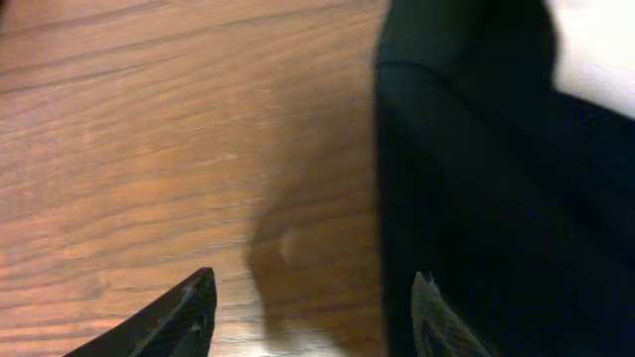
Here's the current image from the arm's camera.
The sideways correction needed to align the end effector with the black cloth at (476,178) is 2.0 in to the right.
The black cloth at (476,178) lies ahead of the gripper tips, along the gripper axis, by 0.8 in.
Aligning the fingers with the black cloth at (476,178), as seen in the wrist camera, takes a vertical move of 1.1 in up.
